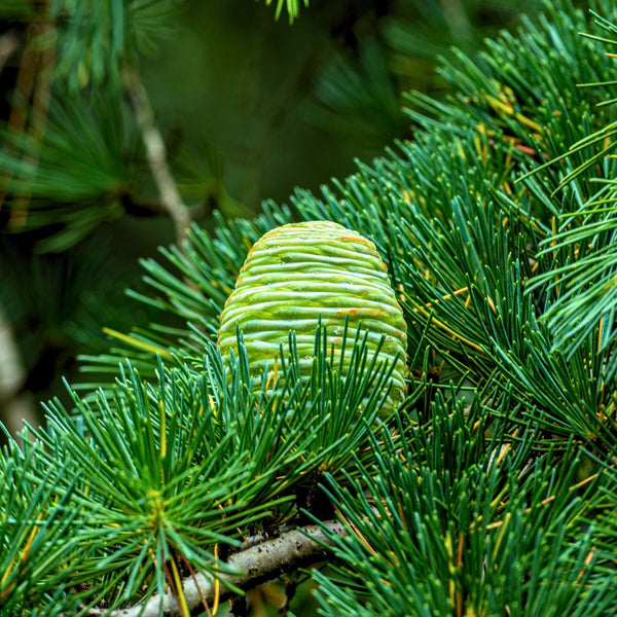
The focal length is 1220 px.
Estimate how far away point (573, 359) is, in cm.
30.9
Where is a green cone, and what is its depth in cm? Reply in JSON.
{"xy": [315, 295], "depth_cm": 31.9}
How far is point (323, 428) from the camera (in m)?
0.303
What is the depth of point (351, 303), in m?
0.319
